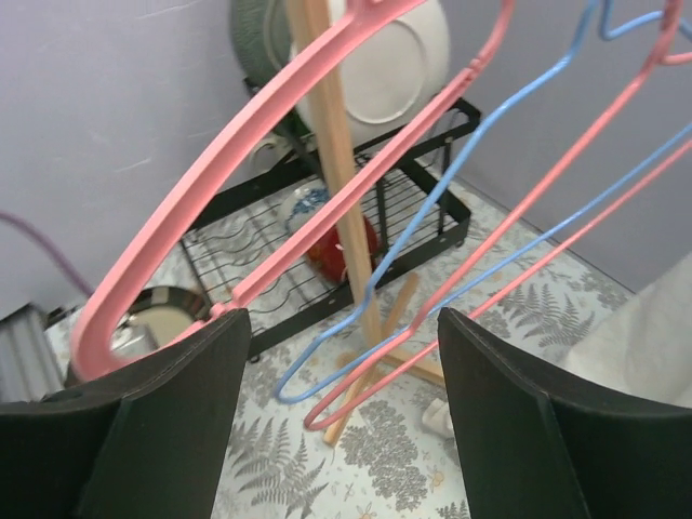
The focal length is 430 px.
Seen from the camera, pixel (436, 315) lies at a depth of 62.4 centimeters.
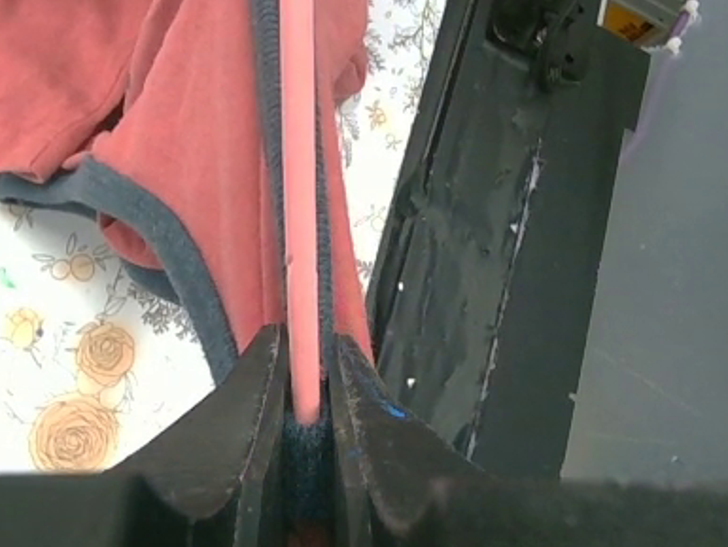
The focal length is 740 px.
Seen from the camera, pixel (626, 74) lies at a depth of 49.7 centimeters.
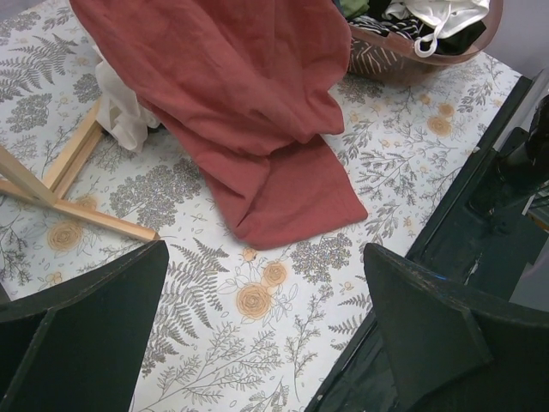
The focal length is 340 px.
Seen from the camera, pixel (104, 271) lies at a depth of 10.4 centimeters.
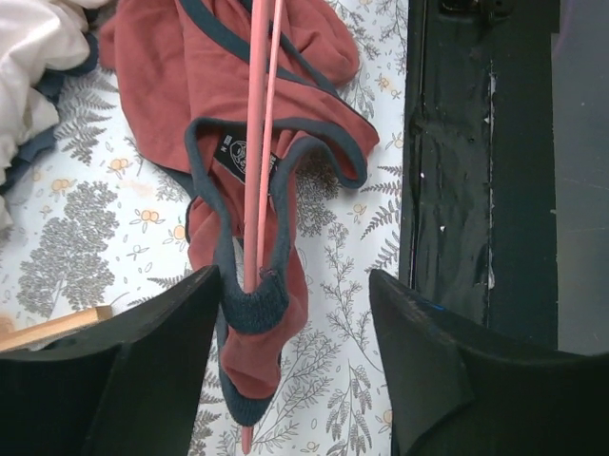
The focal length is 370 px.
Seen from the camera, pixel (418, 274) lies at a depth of 32.2 centimeters.
